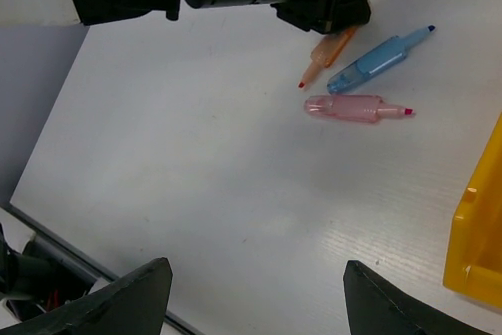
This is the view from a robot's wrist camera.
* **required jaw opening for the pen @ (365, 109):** 0.03 metres
